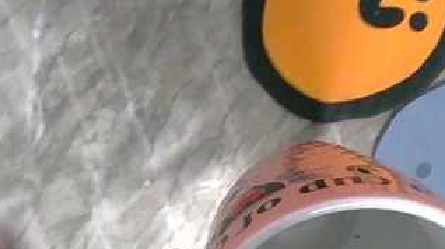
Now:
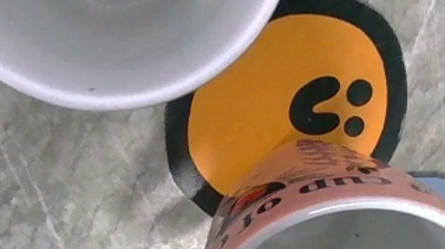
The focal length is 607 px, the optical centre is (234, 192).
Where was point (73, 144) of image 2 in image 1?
[156, 31]
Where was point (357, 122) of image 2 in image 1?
[421, 17]
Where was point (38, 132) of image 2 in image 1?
[124, 17]
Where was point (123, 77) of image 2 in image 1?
out of view
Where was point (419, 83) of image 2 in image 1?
out of view
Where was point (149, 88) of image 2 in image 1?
out of view
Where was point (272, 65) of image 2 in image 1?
out of view
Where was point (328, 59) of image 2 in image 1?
out of view
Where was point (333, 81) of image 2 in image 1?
out of view
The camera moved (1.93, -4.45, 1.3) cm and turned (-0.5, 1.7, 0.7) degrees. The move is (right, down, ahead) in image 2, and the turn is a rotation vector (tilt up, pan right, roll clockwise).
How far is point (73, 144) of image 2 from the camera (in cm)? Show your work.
Match in image 1: (156, 31)
Lens distortion: small
Without the rotation = (156, 31) rotated by (0.5, -1.7, -0.7) degrees = (135, 26)
Parallax in y = 26 - 144 = -118 px
Pixels from centre = 26 - 192 = -166 px
Depth = (focal length * move down - pixels from centre * move ahead) / parallax = (607 * (-4.45) - (-166) * 1.3) / (-118) = (-2701.15 - (-215.8)) / (-118) = -2485.35 / (-118) = 21.1 cm
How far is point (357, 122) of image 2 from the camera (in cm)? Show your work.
Match in image 1: (421, 17)
Lens distortion: small
Without the rotation = (421, 17) rotated by (0.5, -1.7, -0.7) degrees = (400, 11)
Parallax in y = 11 - 122 = -111 px
Pixels from centre = 11 - 192 = -181 px
Depth = (focal length * move down - pixels from centre * move ahead) / parallax = (607 * (-4.45) - (-181) * 1.3) / (-111) = (-2701.15 - (-235.3)) / (-111) = -2465.85 / (-111) = 22.2 cm
